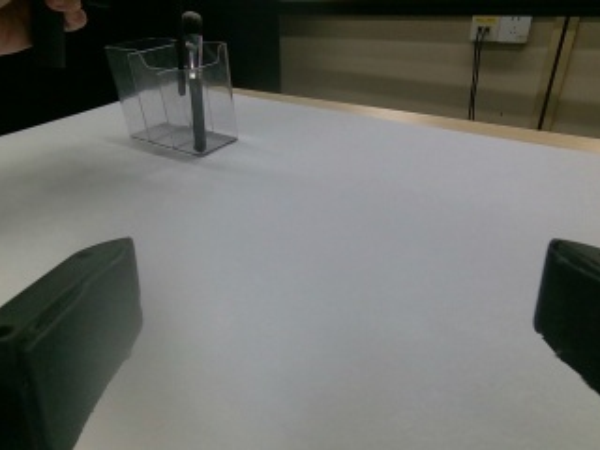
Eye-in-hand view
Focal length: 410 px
* **estimated depth of the dark brush at (194, 89):** 38.5 centimetres
* **camera-to-spot at pixel (475, 51) distance:** 132.7 centimetres
* **camera-to-spot at pixel (250, 359) distance:** 19.7 centimetres
* **which nearer the spot at pixel (222, 47) or the spot at pixel (435, 276):** the spot at pixel (435, 276)
* **the spot at pixel (458, 68) z-depth:** 138.4 centimetres
* **distance between the dark brush at (194, 89) and the spot at pixel (222, 47):** 5.2 centimetres
* **depth reading for the spot at pixel (426, 87):** 147.0 centimetres
